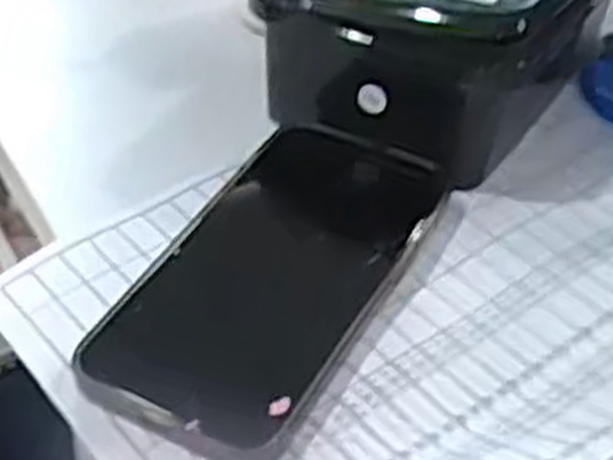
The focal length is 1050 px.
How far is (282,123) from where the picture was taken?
1.540 ft

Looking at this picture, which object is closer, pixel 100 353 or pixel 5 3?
pixel 100 353

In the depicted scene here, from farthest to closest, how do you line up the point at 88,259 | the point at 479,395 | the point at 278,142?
the point at 278,142, the point at 88,259, the point at 479,395

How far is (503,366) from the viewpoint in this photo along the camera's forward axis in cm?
37.7

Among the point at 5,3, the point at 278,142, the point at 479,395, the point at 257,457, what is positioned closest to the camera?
the point at 257,457

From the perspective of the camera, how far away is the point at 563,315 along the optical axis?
1.293 ft

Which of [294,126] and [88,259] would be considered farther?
[294,126]

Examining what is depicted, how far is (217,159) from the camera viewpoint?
454mm

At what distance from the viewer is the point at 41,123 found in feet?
1.527

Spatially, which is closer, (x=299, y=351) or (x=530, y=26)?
(x=299, y=351)

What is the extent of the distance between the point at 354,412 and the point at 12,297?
13.5cm

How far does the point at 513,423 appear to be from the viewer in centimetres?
35.5

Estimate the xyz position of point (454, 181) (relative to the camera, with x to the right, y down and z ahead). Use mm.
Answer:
(60, -20, 433)

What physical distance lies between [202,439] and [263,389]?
1.04 inches

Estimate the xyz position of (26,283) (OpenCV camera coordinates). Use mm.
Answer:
(-106, 20, 394)

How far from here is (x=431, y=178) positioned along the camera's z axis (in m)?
0.428

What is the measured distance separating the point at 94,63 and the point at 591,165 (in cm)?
24.0

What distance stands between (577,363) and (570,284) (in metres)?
0.040

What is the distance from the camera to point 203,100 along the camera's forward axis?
1.625 feet

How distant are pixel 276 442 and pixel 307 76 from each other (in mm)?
188

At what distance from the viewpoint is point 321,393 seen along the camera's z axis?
0.358 meters

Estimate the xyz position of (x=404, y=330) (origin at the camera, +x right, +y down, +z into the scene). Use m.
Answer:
(0.036, 0.037, 0.386)

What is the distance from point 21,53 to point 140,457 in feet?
0.843
